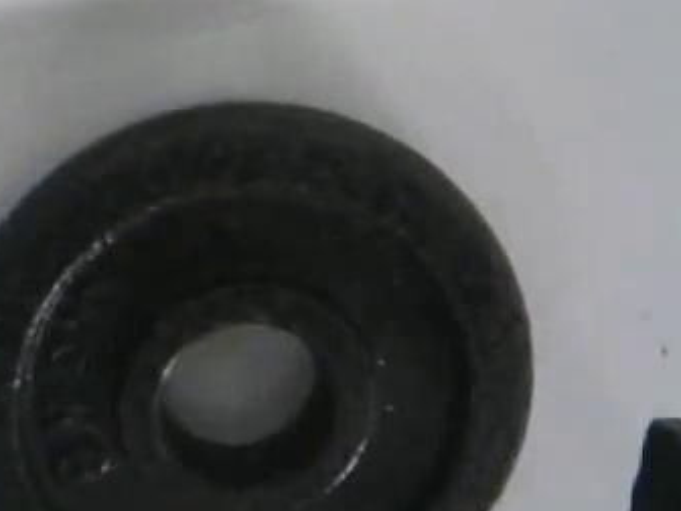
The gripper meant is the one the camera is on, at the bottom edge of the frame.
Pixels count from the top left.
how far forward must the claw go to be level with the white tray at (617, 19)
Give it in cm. That'd be 6 cm.
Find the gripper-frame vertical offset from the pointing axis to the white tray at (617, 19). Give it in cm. Go 5 cm up.
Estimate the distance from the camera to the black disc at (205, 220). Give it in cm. Roughly 15 cm from the viewpoint.
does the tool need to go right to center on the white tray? yes
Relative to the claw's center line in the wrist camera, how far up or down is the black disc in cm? That's 2 cm up, gripper frame.
